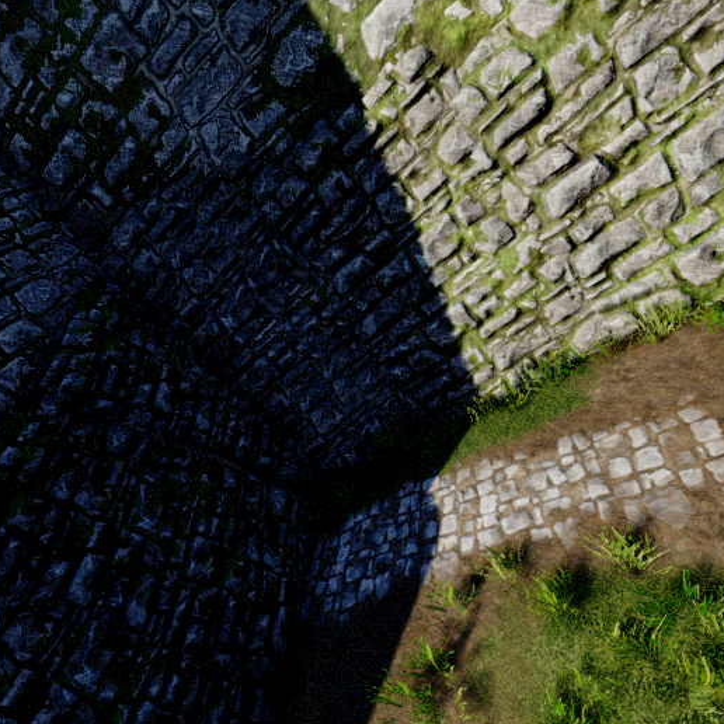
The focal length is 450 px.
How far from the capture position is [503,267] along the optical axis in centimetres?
783

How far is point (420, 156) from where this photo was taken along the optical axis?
24.7ft

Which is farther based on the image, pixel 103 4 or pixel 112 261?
pixel 112 261

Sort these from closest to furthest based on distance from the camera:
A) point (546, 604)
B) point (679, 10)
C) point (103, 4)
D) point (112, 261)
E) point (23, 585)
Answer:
1. point (546, 604)
2. point (23, 585)
3. point (679, 10)
4. point (103, 4)
5. point (112, 261)

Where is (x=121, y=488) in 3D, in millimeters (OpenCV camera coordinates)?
(-3667, 1936, 6460)

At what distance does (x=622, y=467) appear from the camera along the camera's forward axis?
5.85m

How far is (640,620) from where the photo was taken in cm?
449

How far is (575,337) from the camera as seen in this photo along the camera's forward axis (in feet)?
26.1

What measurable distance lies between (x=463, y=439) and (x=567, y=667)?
4.00 metres

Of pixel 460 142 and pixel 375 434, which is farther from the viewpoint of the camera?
pixel 375 434

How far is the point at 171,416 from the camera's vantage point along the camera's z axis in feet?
25.5

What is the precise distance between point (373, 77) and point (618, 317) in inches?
214

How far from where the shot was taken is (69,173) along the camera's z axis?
860cm

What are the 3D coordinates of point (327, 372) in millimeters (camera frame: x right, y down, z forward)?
(-729, 238, 9076)

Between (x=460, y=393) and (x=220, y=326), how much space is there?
16.3 ft

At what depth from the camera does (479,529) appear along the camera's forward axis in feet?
21.0

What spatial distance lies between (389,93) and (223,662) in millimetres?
8921

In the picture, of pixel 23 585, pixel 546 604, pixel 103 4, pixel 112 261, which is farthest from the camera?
pixel 112 261

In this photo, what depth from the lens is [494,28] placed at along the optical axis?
22.6 ft

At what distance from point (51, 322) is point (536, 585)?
8.50 metres

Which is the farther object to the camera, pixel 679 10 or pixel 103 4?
pixel 103 4

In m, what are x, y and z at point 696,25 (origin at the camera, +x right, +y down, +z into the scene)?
(4.21, -4.23, 6.31)

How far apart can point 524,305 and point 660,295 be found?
1932 millimetres
